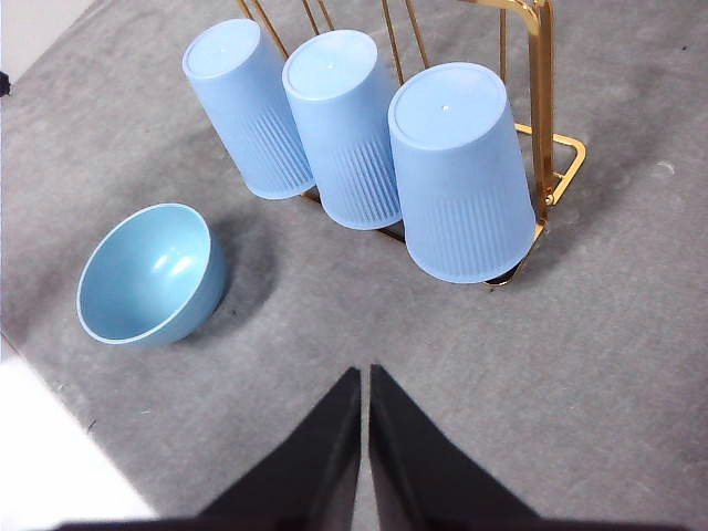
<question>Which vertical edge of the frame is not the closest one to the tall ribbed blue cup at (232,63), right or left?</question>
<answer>Right.</answer>
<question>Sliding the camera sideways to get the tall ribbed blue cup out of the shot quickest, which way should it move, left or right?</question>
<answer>Right.</answer>
